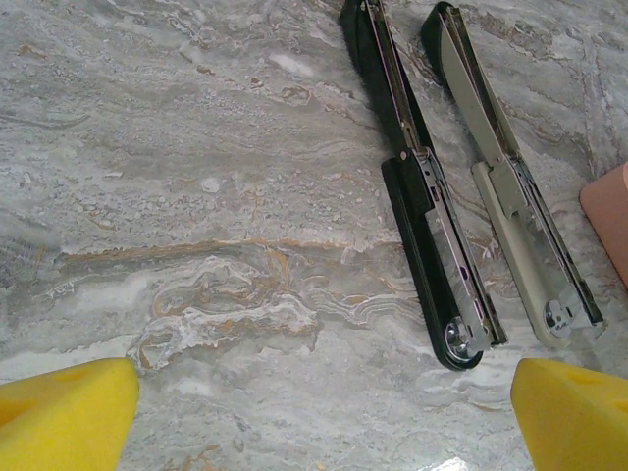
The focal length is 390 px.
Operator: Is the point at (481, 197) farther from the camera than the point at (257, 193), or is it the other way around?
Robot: That would be the point at (481, 197).
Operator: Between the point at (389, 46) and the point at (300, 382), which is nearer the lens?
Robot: The closer one is the point at (300, 382).
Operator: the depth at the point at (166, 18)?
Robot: About 257 mm from the camera.
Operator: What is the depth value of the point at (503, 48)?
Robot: Roughly 371 mm from the viewpoint.
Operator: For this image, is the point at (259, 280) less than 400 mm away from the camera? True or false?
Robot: true
